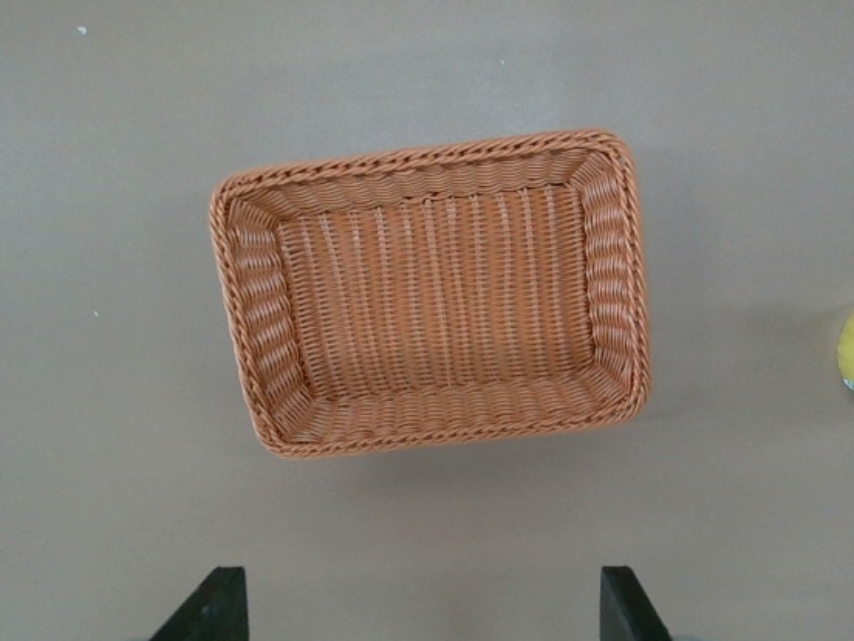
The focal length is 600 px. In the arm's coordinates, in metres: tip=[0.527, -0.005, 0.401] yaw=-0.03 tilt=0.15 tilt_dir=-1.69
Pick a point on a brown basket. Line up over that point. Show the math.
Brown basket: pixel (446, 293)
Where the gripper would land: (456, 320)
Offset right in the picture ≈ -0.010 m
Offset up in the picture ≈ 0.025 m
Picture right, in the arm's axes = (cos(yaw), sin(yaw)) = (cos(-0.03), sin(-0.03)) = (1.000, -0.030)
Picture up, in the arm's axes = (-sin(yaw), cos(yaw)) = (0.030, 1.000)
Move = offset right · picture right + offset up · picture up = -0.010 · (1.000, -0.030) + 0.025 · (0.030, 1.000) = (-0.009, 0.025) m
New position = tip + move = (0.527, -0.005) + (-0.009, 0.025) = (0.518, 0.020) m
Distance to move = √((-0.009)² + 0.025²) = 0.027 m
Lined up to begin with (within 0.02 m)? 0.027 ≥ 0.02, so no
